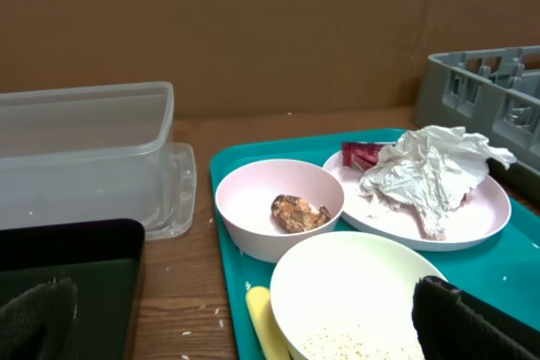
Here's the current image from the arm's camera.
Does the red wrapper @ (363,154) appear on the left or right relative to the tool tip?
From what I can see, right.
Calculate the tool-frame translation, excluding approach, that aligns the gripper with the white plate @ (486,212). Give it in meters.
Move 0.239 meters right and 0.125 meters down.
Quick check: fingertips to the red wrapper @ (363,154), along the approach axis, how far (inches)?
12.1 inches from the fingertips.
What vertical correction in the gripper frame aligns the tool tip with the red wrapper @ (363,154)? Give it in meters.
It's 0.101 meters down.
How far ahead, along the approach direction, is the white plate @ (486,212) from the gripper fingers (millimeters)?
Estimated 223 millimeters.
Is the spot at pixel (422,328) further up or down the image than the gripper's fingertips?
In the image, the spot at pixel (422,328) appears further down.
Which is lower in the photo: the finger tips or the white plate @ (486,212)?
In the photo, the finger tips appear lower than the white plate @ (486,212).
